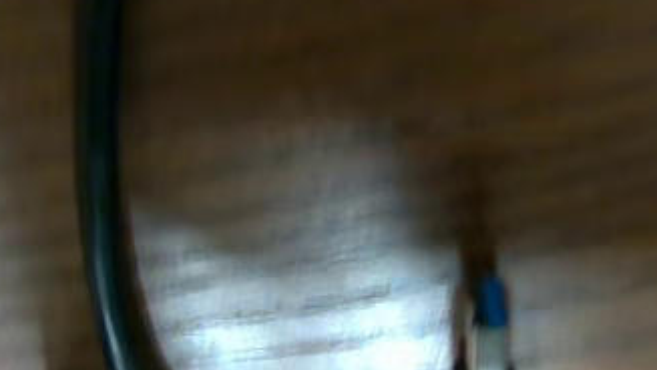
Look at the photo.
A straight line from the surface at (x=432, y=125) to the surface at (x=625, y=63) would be 2.2 cm long.
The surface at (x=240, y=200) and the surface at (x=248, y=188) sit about 0.2 cm from each other.
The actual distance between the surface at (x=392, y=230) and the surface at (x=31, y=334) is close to 5.2 cm.
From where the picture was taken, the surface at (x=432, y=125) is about 7.5 cm away.
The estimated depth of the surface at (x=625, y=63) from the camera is 7.0 cm.
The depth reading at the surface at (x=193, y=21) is 7.2 cm.
